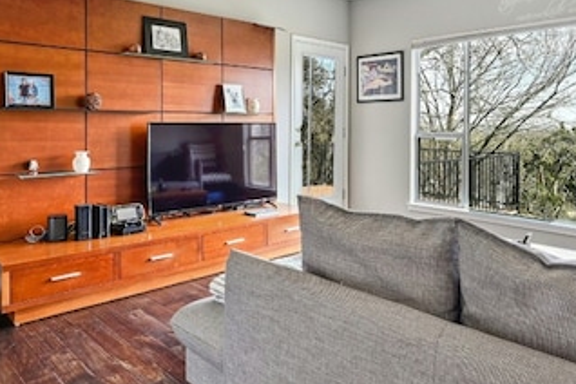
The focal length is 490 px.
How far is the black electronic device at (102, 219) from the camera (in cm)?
328.5
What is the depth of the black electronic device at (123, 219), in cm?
338.5
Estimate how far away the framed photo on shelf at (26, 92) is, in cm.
320.9
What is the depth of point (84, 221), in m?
3.236
